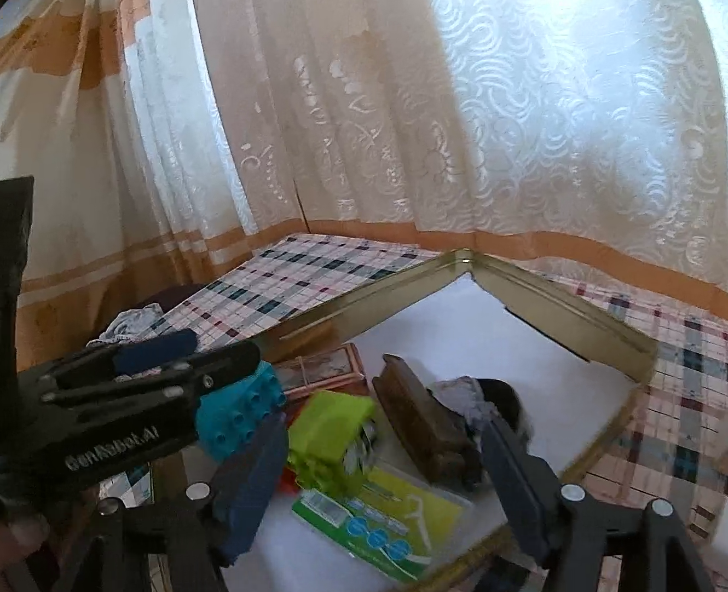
Q: What depth would a depth sensor at the camera report for point (620, 321) (m)? Reply in plain English.
A: Roughly 0.168 meters.
Q: Estimate the distance between the camera and point (333, 484). (Unit: m) Reply in plain English.
A: Its depth is about 0.132 meters.
Q: I'm trying to figure out if point (492, 525) or point (338, 135) is closer to the camera. Which? Reply in plain English.
A: point (492, 525)
